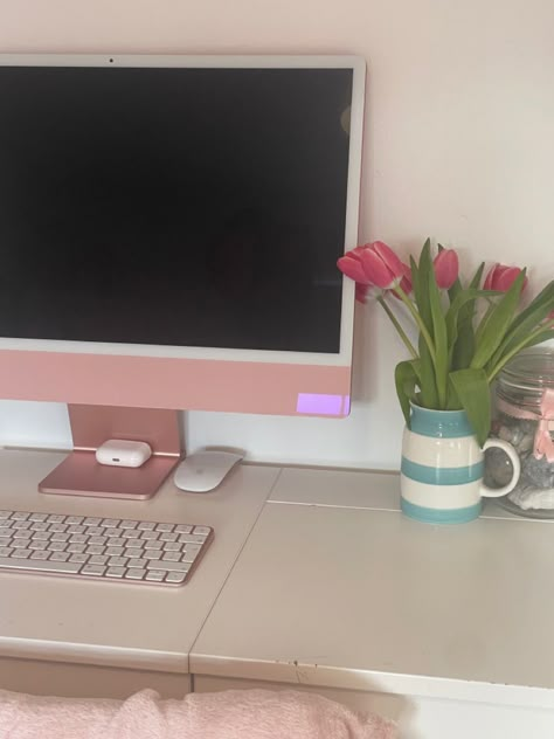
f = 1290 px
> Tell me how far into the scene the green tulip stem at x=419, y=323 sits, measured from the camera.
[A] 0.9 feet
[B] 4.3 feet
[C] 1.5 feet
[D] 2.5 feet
[B] 4.3 feet
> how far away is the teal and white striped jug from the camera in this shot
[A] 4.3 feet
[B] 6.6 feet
[A] 4.3 feet
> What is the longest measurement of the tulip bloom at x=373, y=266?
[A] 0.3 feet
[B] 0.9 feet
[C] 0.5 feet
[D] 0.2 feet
[D] 0.2 feet
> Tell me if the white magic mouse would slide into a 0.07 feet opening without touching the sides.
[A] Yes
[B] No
[B] No
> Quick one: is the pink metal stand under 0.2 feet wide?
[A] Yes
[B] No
[B] No
